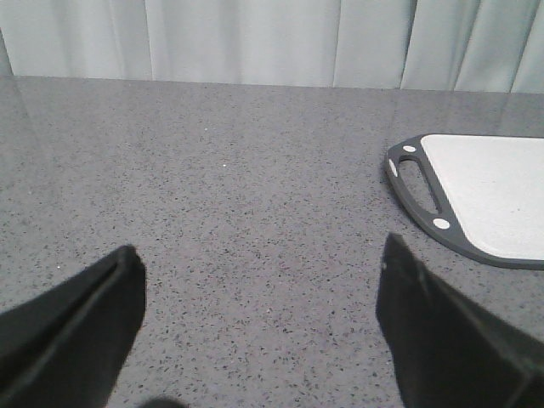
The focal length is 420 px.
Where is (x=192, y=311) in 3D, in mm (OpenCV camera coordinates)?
(-61, 97, 320)

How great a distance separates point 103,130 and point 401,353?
55.1 cm

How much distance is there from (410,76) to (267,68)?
0.24 meters

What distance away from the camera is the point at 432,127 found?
596 mm

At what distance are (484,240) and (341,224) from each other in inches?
5.07

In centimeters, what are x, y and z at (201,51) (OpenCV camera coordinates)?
(-11.9, -22.5, 70.5)

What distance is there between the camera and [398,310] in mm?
106

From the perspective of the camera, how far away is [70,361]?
0.08m

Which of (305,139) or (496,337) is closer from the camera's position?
(496,337)

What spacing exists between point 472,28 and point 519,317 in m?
0.50

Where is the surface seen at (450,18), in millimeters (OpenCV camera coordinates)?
(274, -258, 651)

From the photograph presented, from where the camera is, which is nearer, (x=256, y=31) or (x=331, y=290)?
(x=331, y=290)

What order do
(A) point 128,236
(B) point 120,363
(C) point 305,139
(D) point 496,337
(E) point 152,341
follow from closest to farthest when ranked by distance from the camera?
(D) point 496,337
(B) point 120,363
(E) point 152,341
(A) point 128,236
(C) point 305,139

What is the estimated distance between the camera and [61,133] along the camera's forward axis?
0.56 meters

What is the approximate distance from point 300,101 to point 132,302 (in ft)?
1.95

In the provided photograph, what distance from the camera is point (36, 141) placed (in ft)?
1.78

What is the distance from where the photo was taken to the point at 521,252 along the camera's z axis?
37.1 cm

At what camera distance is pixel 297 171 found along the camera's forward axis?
1.615 ft

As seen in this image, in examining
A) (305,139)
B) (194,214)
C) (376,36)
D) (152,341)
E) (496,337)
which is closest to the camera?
(496,337)

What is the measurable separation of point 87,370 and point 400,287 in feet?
0.24

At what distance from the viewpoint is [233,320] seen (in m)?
0.31

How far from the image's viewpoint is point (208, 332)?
11.97 inches

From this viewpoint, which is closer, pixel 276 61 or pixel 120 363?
pixel 120 363
